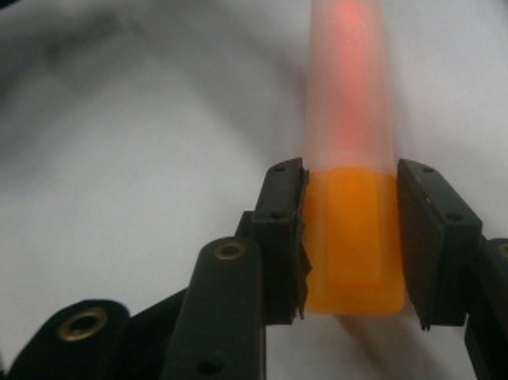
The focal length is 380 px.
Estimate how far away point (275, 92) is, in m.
0.151
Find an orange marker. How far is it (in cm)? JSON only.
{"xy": [349, 209], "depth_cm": 8.1}
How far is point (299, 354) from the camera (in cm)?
10.7
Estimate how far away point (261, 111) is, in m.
0.148
